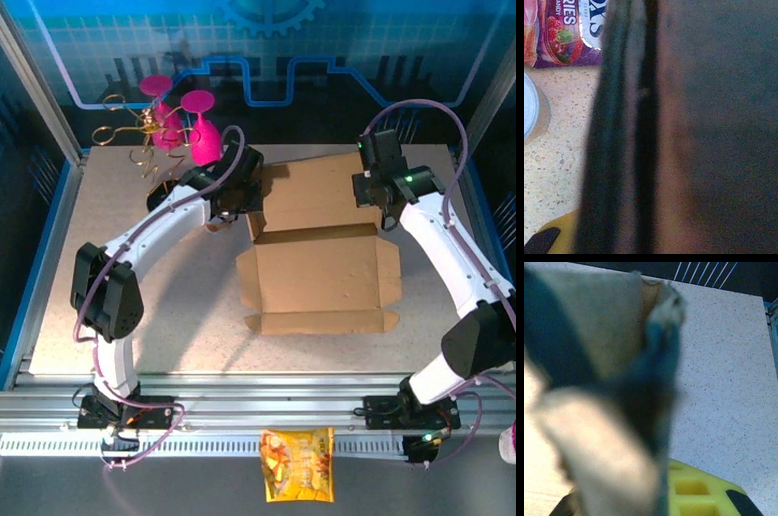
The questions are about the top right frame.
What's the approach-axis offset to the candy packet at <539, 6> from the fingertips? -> 19.0cm in the pointing direction.
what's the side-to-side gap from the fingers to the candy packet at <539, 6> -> Roughly 10.5cm to the left.
